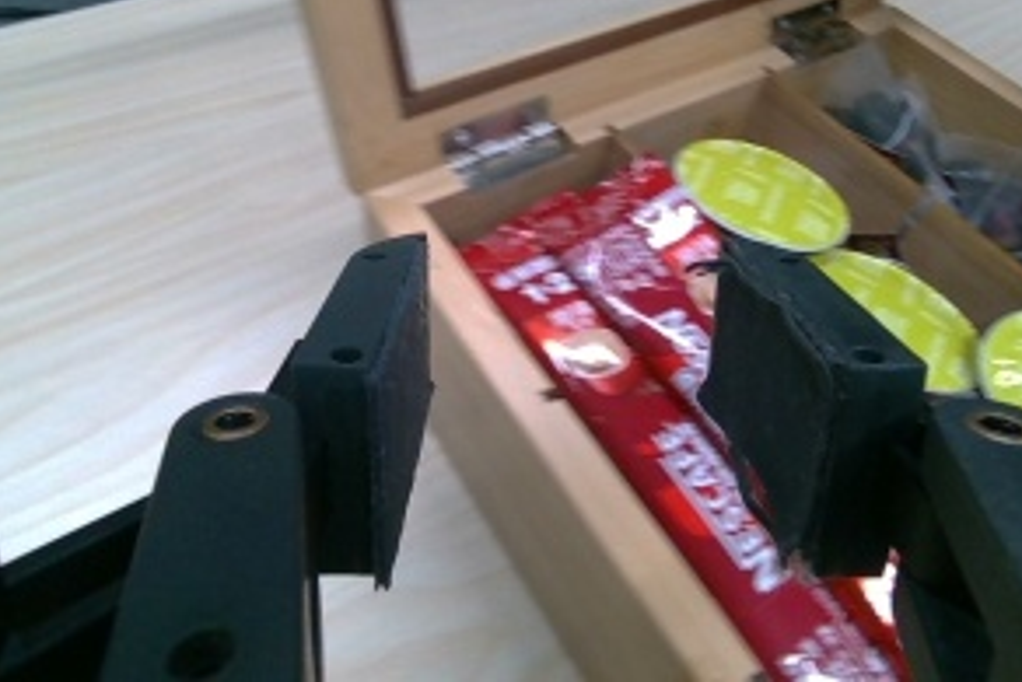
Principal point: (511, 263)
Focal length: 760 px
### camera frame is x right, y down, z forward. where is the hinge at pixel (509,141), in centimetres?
(-0.1, -3.7, 23.1)

